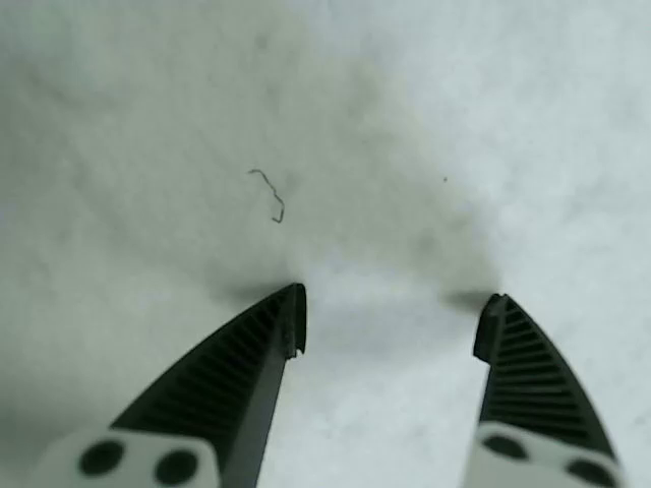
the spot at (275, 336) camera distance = 10.6 cm
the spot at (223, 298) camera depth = 12.3 cm
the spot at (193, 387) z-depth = 8.9 cm
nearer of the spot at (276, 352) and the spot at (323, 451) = the spot at (276, 352)
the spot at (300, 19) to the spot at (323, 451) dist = 12.1 cm
